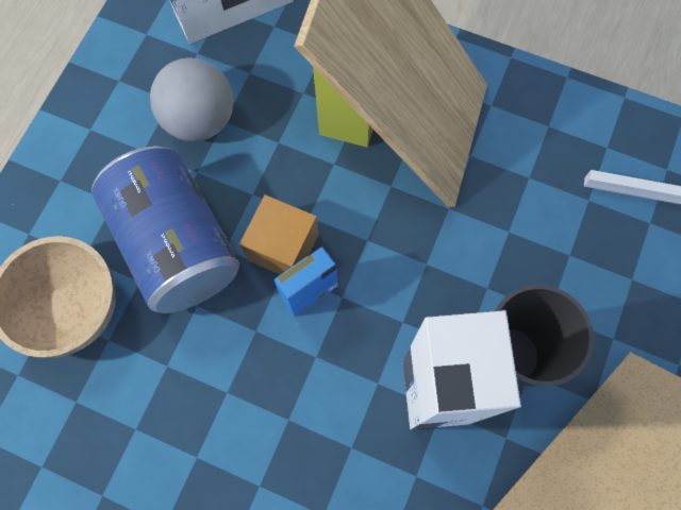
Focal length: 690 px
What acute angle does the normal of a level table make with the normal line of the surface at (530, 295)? 84°
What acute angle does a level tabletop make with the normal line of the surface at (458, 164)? 33°
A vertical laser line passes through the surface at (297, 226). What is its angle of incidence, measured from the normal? 0°
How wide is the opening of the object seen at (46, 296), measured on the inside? 3.3 inches
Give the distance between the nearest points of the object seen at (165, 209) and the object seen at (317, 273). 1.4 inches
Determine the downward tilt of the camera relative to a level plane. 73°
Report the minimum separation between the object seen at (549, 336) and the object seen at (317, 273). 4.5 inches
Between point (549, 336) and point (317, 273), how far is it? 6.9 inches
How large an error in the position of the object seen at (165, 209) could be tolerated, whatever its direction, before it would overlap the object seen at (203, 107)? 0.7 inches
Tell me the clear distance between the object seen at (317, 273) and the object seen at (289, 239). 0.2 inches
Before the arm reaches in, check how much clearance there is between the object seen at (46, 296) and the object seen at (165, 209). 0.5 inches
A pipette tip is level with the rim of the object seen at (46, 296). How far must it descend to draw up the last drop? 1.5 inches
